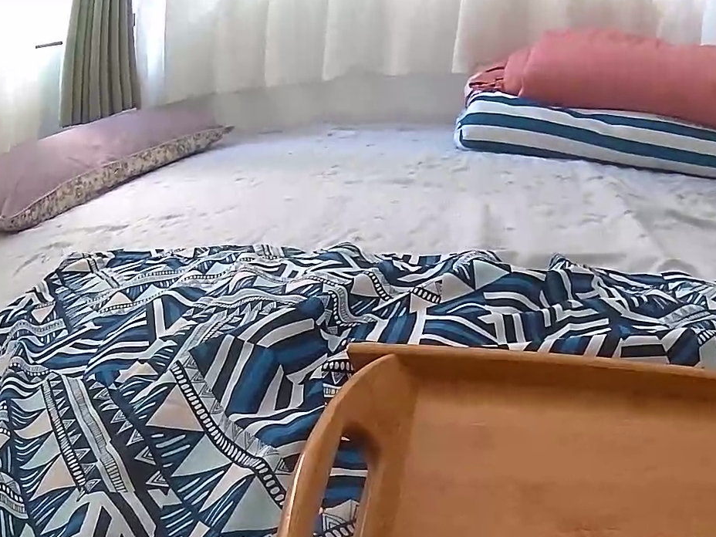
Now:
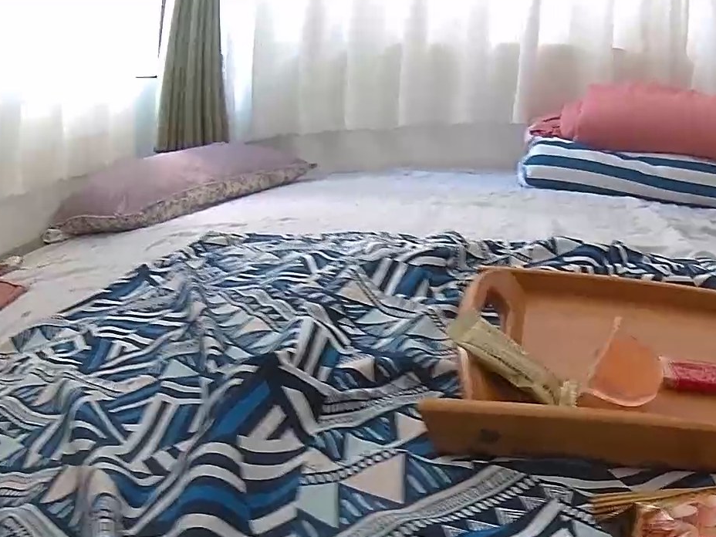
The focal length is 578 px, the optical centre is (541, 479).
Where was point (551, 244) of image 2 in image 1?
[467, 273]
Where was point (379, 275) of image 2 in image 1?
[216, 367]
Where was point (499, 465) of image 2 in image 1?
out of view
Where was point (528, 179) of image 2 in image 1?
[464, 140]
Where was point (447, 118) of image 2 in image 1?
[380, 69]
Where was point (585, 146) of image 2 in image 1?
[532, 102]
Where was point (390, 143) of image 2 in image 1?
[315, 98]
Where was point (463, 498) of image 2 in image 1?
out of view
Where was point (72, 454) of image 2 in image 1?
out of view
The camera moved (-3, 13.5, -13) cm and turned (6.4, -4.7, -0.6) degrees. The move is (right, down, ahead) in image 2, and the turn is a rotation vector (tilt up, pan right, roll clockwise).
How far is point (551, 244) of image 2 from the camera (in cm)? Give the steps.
In image 1: (467, 273)
Lens distortion: too large to triangulate
Depth ~ 57.3 cm
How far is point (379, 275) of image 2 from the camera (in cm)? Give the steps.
In image 1: (216, 367)
Lens distortion: too large to triangulate
Depth ~ 44.4 cm
